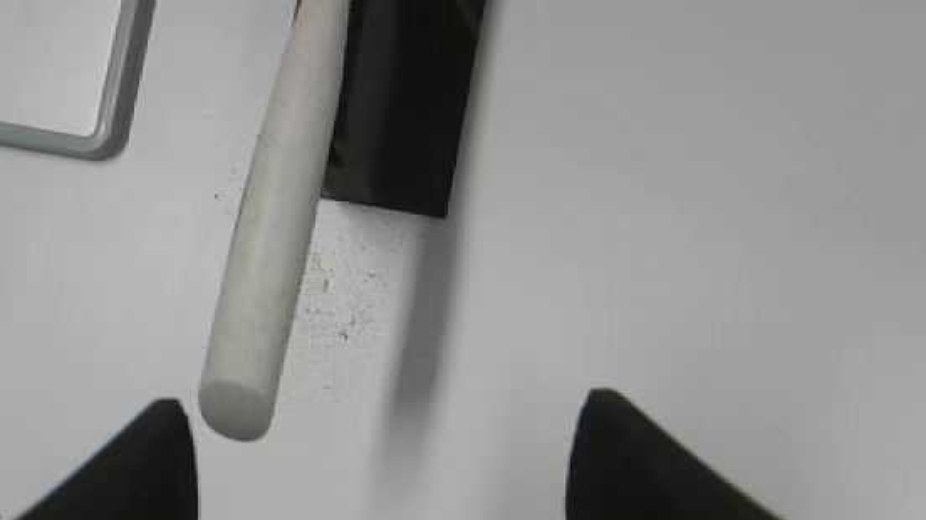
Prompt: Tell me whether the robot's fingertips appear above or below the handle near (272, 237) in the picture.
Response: below

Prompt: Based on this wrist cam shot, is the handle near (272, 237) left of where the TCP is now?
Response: yes

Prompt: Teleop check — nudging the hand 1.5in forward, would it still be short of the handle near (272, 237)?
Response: yes

